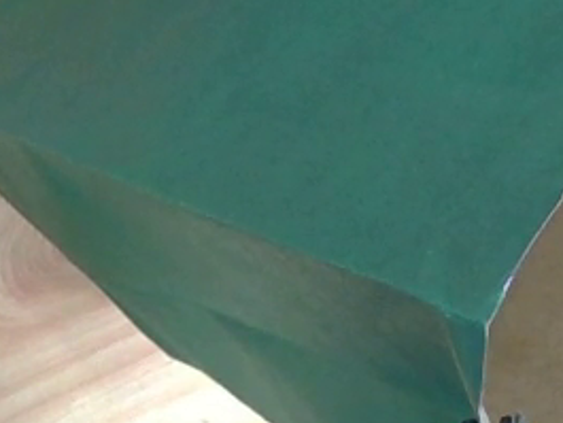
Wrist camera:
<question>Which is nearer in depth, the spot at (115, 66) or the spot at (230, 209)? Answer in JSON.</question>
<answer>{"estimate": "spot at (230, 209)"}</answer>
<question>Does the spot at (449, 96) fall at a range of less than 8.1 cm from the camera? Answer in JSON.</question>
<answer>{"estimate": false}</answer>
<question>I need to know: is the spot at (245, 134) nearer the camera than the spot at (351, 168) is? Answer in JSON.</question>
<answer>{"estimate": false}</answer>
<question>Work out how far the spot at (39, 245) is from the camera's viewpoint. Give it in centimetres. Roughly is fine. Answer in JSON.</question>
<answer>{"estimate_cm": 37}</answer>
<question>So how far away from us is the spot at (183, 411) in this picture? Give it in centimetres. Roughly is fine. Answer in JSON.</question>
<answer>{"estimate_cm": 39}</answer>
